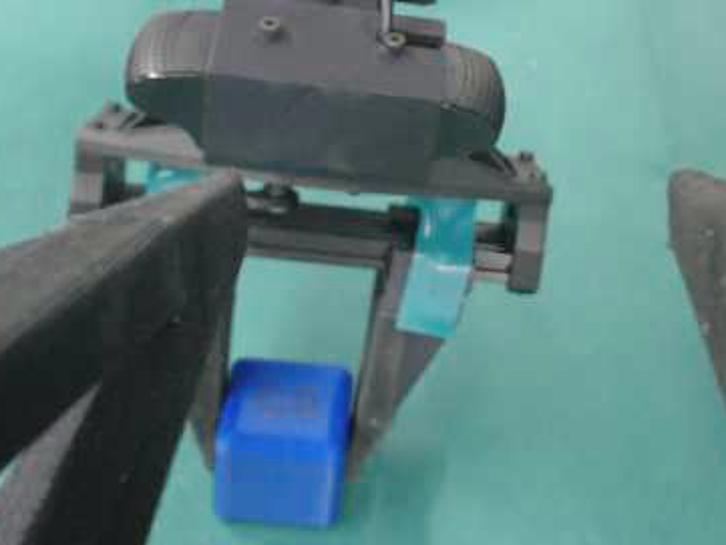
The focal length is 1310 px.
How wide is the blue block at [284, 419], for grasping purposes? Answer: ~3.8 centimeters.
Work out how far the blue block at [284, 419] is from the camera's viewpoint. Answer: ~38.5 centimeters.
